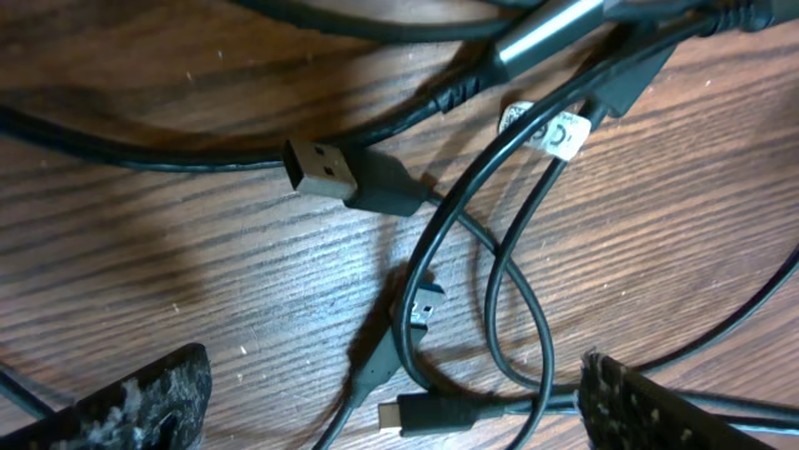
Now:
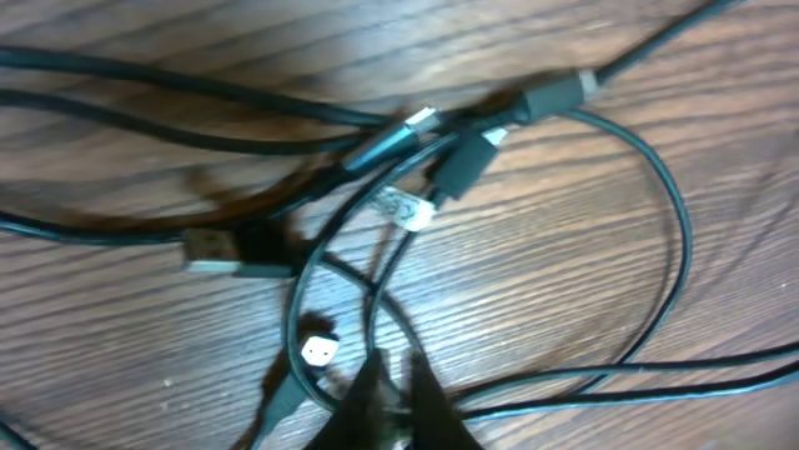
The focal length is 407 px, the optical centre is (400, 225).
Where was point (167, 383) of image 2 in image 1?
[244, 350]
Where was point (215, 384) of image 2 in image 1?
[297, 350]
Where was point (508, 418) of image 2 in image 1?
hidden
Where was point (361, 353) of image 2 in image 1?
[466, 308]
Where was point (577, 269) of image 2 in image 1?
[721, 201]
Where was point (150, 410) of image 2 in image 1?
[224, 382]
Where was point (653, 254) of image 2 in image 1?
out of view
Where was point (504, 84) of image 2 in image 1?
out of view
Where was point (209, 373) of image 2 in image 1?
[290, 337]
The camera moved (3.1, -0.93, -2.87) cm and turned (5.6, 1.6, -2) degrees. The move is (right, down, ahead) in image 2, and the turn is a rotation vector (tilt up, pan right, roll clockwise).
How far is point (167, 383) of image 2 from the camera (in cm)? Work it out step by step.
Same point in image 1: (244, 350)
Lens distortion: small
With the camera's turn undone = (244, 350) rotated by (-5.6, -1.6, 2) degrees = (220, 391)
Shift in x = 220 - 167 = 53 px
Pixels from centre = 220 - 400 = -180 px
Depth = (focal length × move right - pixels from centre × move ahead) / shift = (407 × 3.1 - (-180) × (-2.87)) / 53 = (1261.7 - 516.6) / 53 = 745.1 / 53 = 14.1 cm
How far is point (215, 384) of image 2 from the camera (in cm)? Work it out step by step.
Same point in image 1: (297, 350)
Lens distortion: small
With the camera's turn undone = (297, 350) rotated by (-5.6, -1.6, 2) degrees = (276, 392)
Shift in x = 276 - 215 = 61 px
Pixels from centre = 276 - 400 = -124 px
Depth = (focal length × move right - pixels from centre × move ahead) / shift = (407 × 3.1 - (-124) × (-2.87)) / 61 = (1261.7 - 355.88) / 61 = 905.82 / 61 = 14.8 cm
